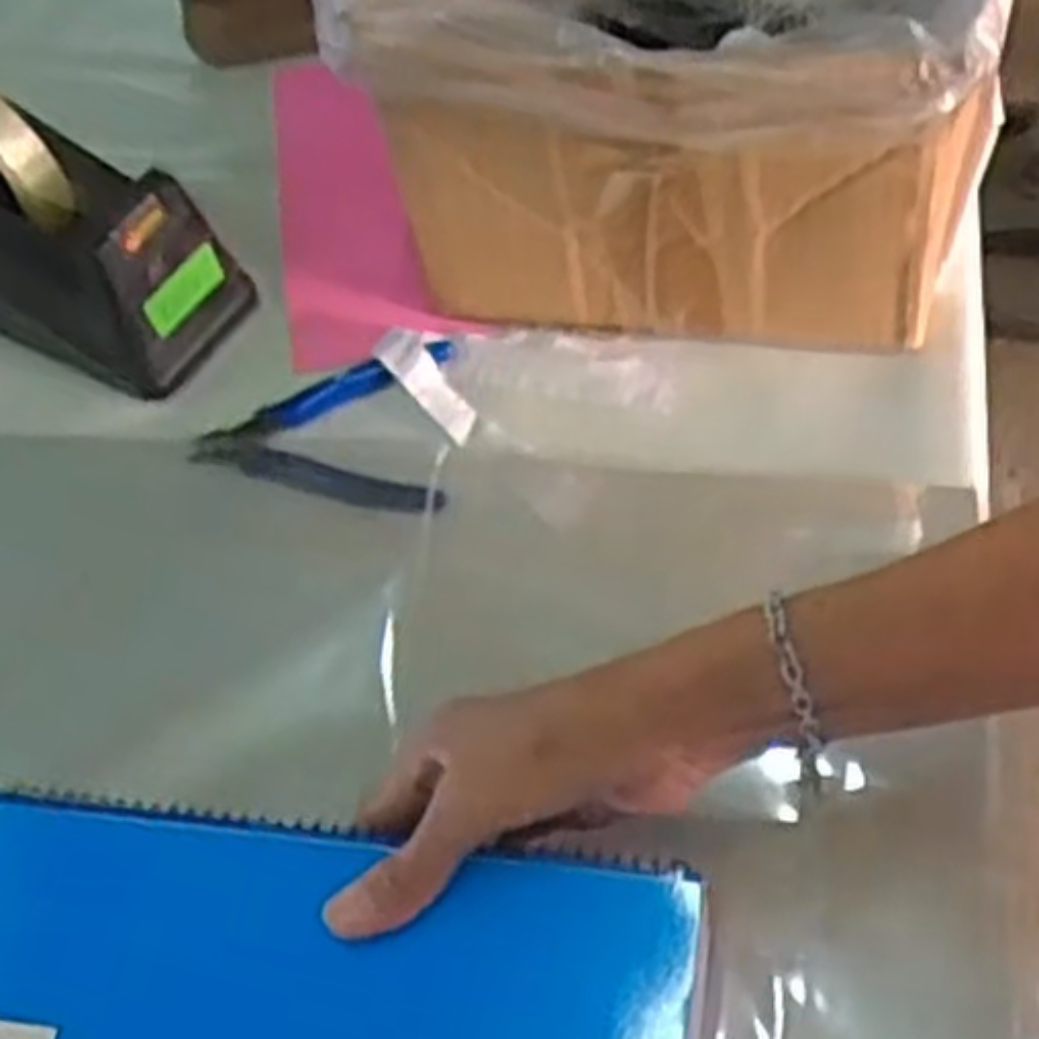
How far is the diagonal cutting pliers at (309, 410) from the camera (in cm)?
63.1
